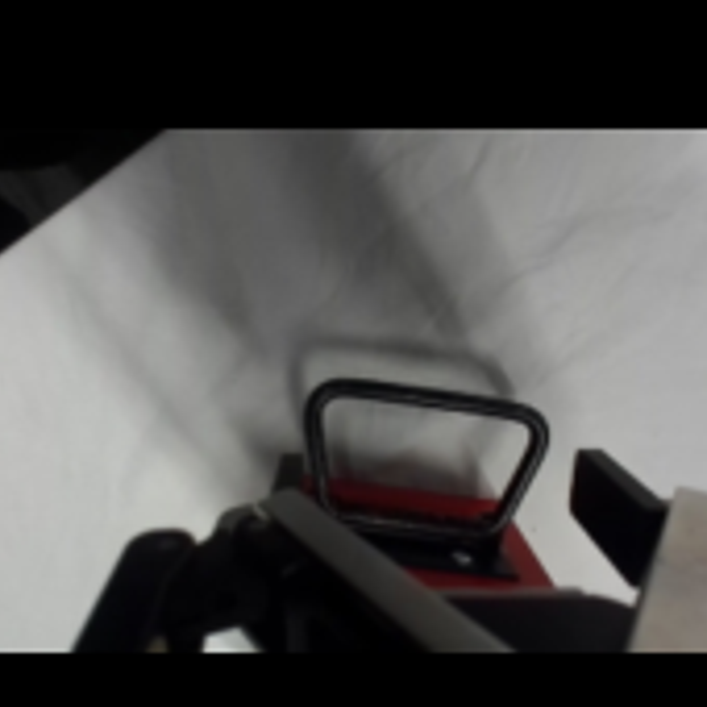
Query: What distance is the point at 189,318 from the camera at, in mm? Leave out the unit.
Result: 228
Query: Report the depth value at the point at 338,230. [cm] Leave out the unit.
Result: 22.4
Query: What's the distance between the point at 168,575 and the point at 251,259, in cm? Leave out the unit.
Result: 16.0
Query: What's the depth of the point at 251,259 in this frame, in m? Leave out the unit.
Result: 0.224
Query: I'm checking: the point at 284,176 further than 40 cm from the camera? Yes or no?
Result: no
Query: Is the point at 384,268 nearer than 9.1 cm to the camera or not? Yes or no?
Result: no
